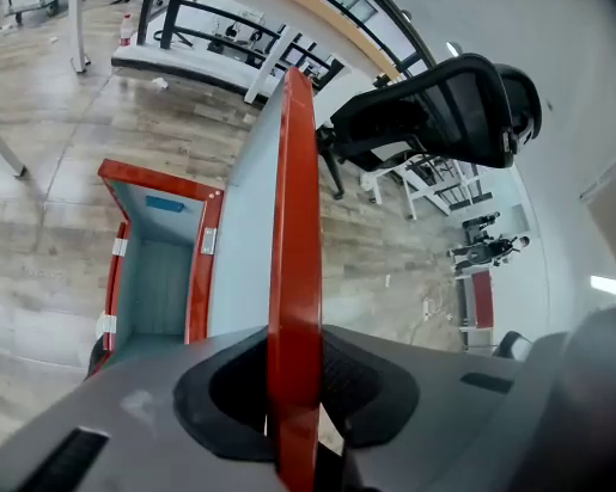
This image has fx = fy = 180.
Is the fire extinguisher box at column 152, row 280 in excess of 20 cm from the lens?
yes
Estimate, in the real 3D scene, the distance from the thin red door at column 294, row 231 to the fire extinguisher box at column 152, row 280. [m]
roughly 0.685 m
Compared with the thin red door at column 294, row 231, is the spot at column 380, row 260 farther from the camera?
yes
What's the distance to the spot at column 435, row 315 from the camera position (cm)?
roughly 225.8 cm
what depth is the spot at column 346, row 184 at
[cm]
roughly 141.7 cm
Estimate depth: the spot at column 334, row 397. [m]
roughly 0.077 m
